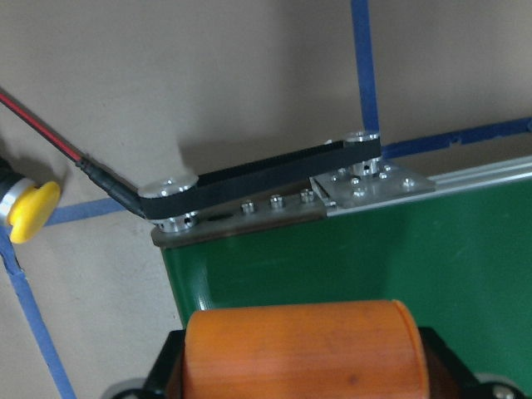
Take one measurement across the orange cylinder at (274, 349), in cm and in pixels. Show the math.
Physical span ≈ 8.0 cm
Opposite edges: (184, 349), (421, 349)
Span in pixels = 421 - 184 = 237 px
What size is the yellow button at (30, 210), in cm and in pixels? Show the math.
Physical span ≈ 3.7 cm
Opposite edges: (11, 240), (50, 181)
Span in pixels = √((50 - 11)² + (240 - 181)²) = 71 px
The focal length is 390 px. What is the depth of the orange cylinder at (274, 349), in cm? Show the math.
Distance = focal length × physical span / span in pixels = 390 × 8.0 / 237 = 13.2 cm
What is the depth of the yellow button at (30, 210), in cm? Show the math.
Distance = focal length × physical span / span in pixels = 390 × 3.7 / 71 = 20.3 cm
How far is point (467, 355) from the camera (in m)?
0.21
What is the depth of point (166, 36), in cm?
21.3
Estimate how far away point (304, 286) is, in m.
0.19
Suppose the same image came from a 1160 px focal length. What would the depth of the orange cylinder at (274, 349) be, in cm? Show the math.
Distance = focal length × physical span / span in pixels = 1160 × 8.0 / 237 = 39.2 cm
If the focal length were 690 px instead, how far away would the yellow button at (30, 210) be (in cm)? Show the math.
Distance = focal length × physical span / span in pixels = 690 × 3.7 / 71 = 36.0 cm
